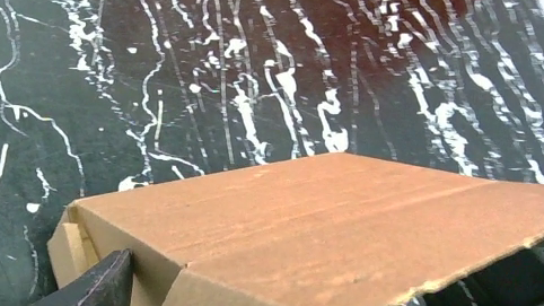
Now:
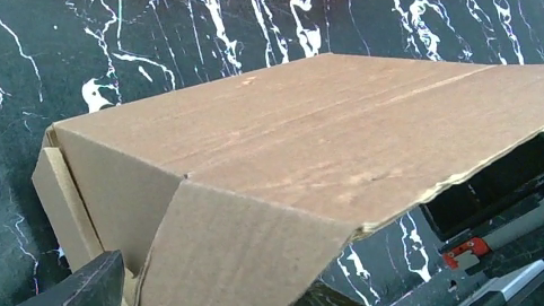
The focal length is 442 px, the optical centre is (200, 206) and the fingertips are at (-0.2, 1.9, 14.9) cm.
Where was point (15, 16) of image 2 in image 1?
[67, 119]
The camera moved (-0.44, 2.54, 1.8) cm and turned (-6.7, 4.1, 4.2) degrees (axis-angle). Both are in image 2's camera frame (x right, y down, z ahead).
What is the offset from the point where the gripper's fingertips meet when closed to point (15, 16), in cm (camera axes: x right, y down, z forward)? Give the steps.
Same point in image 1: (67, 119)
Lens distortion: small
Corrected for the turn = (67, 119) rotated by (6.7, -4.1, -4.2) degrees = (19, 73)
Parallax in y = 73 − 16 = 57 px
Pixels from centre = 73 − 206 = -133 px
Depth = (focal length × move down − pixels from centre × move ahead) ÷ parallax = (442 × 2.54 − (-133) × 1.8) ÷ 57 = (1122.68 − (-239.4)) ÷ 57 = 1362.08 ÷ 57 = 23.9 cm
Right of the camera ≈ -10.1 cm
Down from the camera ≈ -10.4 cm
From the fingertips = (right, down, depth) − fingertips = (-10.1, -10.4, 23.9) − (-0.2, 1.9, 14.9) = (-9.9, -12.3, 9.0) cm
Would the fingertips close on that exact spot? no
